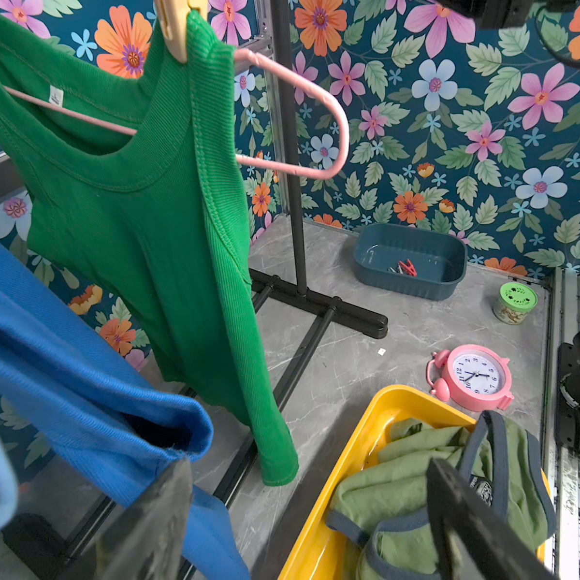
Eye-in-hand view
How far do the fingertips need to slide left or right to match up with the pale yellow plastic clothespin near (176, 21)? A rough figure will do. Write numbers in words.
Six centimetres to the left.

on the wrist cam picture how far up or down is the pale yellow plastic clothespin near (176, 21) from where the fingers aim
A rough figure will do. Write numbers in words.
Twelve centimetres up.

